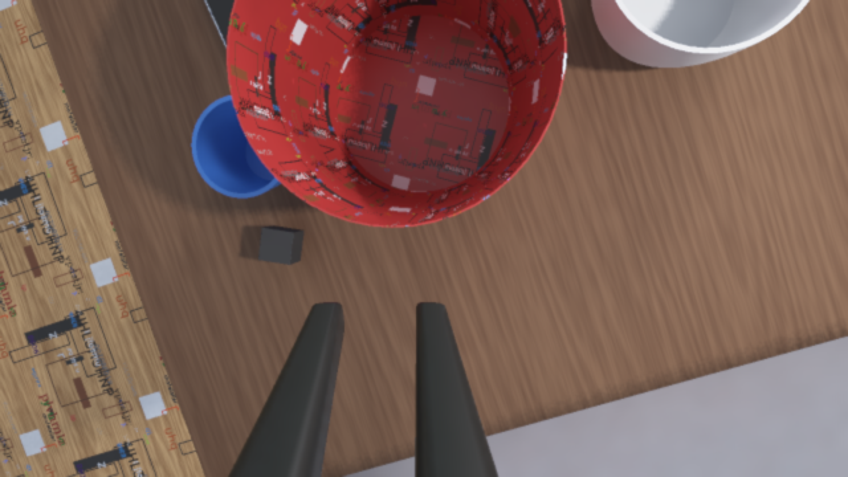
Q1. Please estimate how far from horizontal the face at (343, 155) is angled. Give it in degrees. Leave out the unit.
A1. 79

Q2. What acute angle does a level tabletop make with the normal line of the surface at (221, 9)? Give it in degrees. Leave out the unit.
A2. 90

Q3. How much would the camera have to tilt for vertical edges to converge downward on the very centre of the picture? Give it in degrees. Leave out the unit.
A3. 8

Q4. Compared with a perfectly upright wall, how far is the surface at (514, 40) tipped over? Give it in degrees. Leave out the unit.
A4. 9

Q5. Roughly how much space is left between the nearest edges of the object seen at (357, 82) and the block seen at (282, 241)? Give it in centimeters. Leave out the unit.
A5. 8.4

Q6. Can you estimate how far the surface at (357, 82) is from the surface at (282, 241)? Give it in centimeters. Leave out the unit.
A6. 17.7

